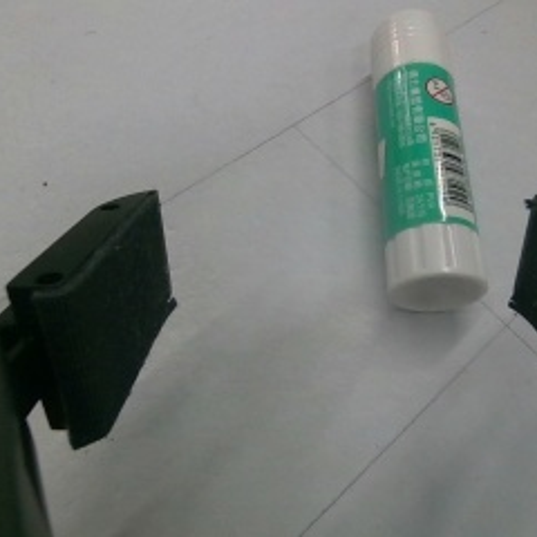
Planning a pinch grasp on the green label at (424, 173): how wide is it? 2.3 cm.
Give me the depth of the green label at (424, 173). 12.8 cm.
